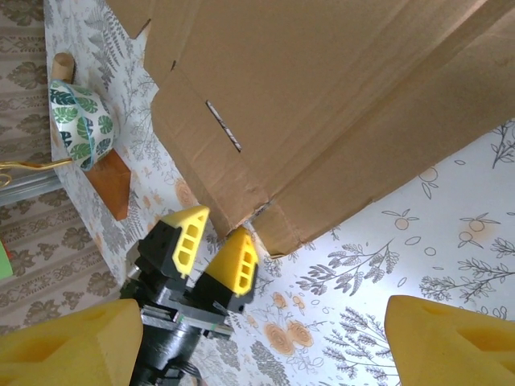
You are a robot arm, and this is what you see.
(1) Suppose the image is cut down the middle and the two halves trade places. Would the leaf-patterned bowl at <86, 125> then sit in the left-hand half?
Solution: no
(2) To move the cardboard at <342, 98> toward the frame edge it is already nearest, should the wrist yaw left or right?
Solution: left
